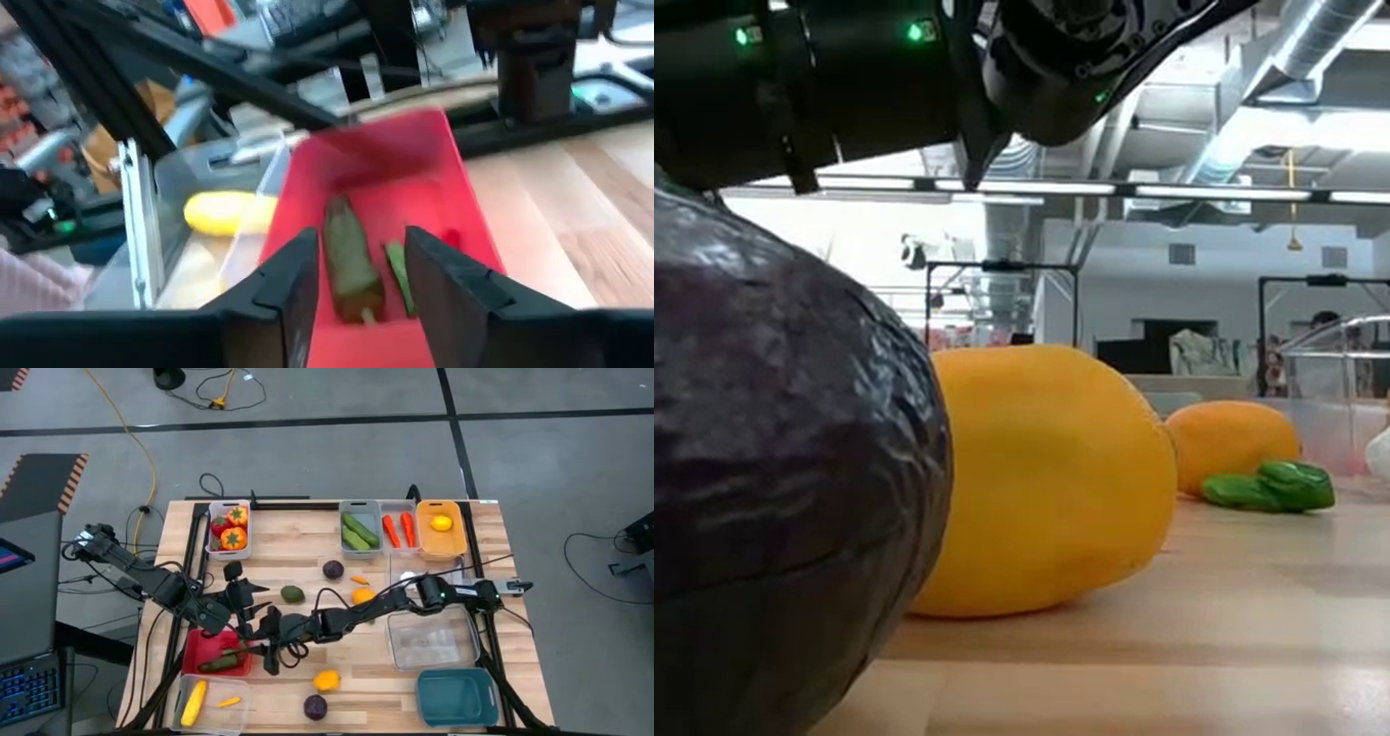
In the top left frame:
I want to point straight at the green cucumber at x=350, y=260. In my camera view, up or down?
down
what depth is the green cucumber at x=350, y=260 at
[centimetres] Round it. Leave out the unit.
21
